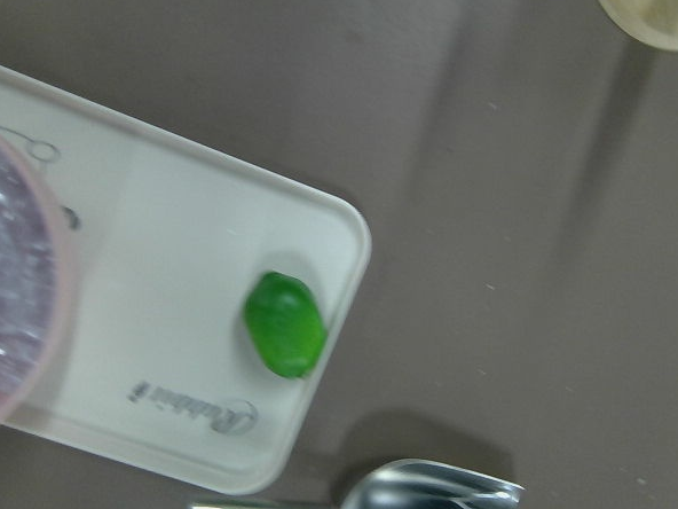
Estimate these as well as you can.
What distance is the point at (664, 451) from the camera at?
In this image, the depth of the point at (664, 451) is roughly 40.6 cm.

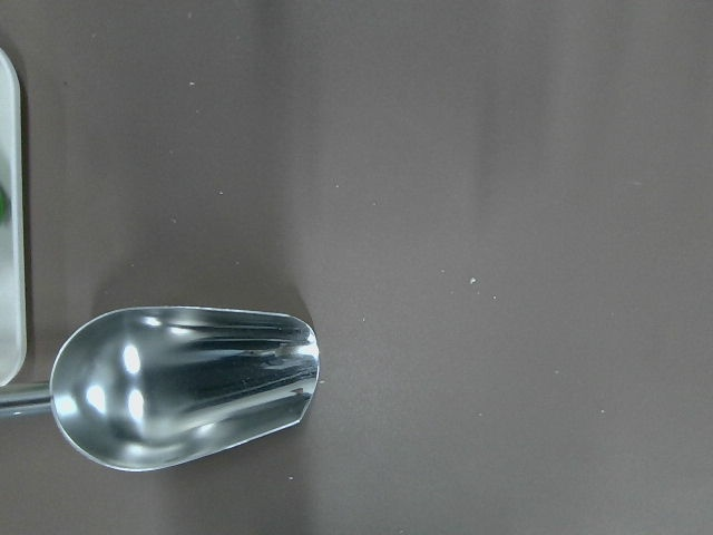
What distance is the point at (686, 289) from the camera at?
In this image, the depth of the point at (686, 289) is roughly 31.2 cm.

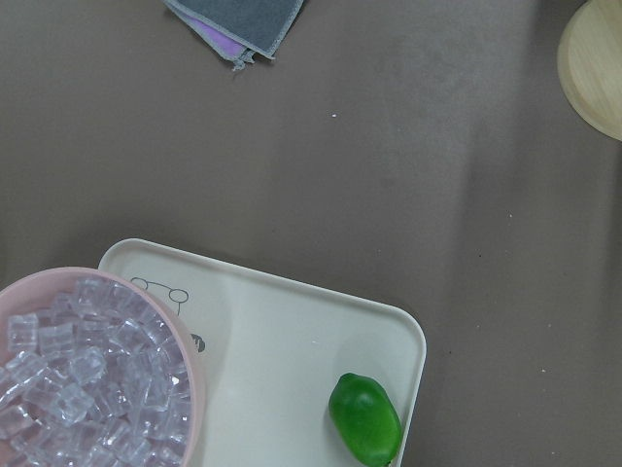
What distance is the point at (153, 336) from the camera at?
In this image, the depth of the point at (153, 336) is roughly 34.3 cm.

